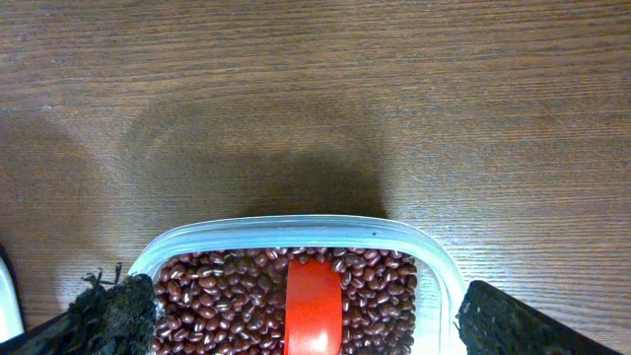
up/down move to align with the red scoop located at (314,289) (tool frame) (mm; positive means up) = -48
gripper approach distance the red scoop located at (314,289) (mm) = 52
